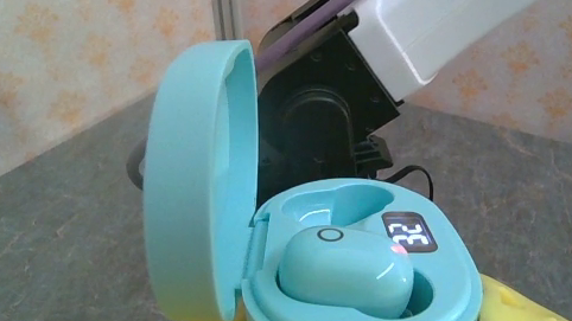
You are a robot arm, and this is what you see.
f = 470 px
From the camera's viewpoint, on which side of the teal earbud at pixel (331, 267) is the lid at pixel (199, 166) located: right or left? left
To correct an aim that landed on the teal earbud at pixel (331, 267) when the lid at pixel (199, 166) was the target, which way in the image should it move, left or right? left
Trimming the image upward from its lower edge, which of the lid at pixel (199, 166) or the teal earbud at pixel (331, 267) is the last to be trimmed off? the lid
